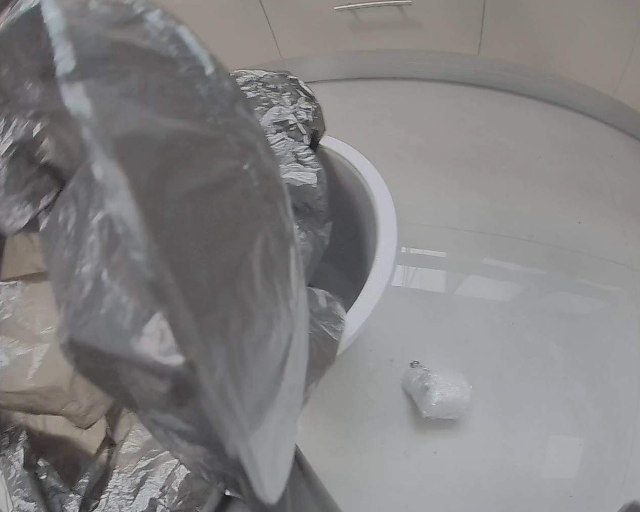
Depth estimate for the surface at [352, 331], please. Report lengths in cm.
It's roughly 15.2 centimeters from the lens.
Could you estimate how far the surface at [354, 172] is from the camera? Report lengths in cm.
The camera is 21.1 centimeters from the surface at [354, 172].
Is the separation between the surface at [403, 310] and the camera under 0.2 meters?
no
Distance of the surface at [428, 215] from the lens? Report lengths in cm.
Maybe 45.7 centimeters.
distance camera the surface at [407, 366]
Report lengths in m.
That's 0.354 meters.
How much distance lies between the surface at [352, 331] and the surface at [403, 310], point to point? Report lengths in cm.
approx 26.6 centimeters
